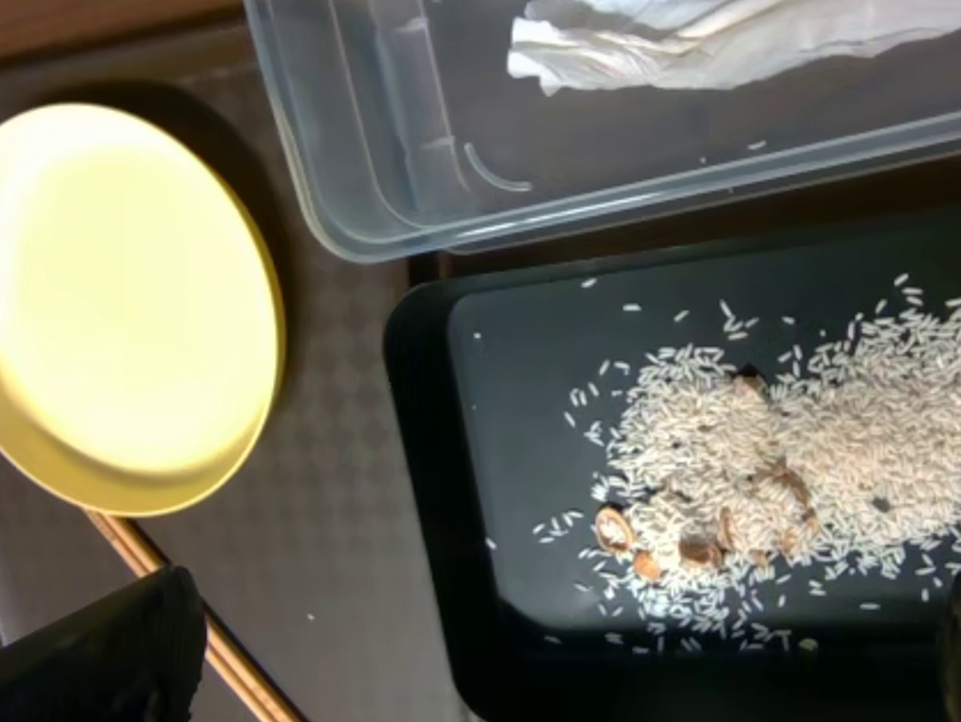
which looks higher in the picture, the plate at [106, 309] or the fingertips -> The plate at [106, 309]
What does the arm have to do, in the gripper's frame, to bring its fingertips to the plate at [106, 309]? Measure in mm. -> Left: 216 millimeters; down: 51 millimeters; forward: 255 millimeters
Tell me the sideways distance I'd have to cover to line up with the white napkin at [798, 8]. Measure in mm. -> Right: 76 millimeters
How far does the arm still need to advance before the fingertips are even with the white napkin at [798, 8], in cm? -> 19.7 centimeters
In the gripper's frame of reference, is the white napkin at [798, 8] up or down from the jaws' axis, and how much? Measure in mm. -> Up: 76 millimeters
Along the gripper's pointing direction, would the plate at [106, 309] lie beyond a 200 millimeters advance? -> Yes
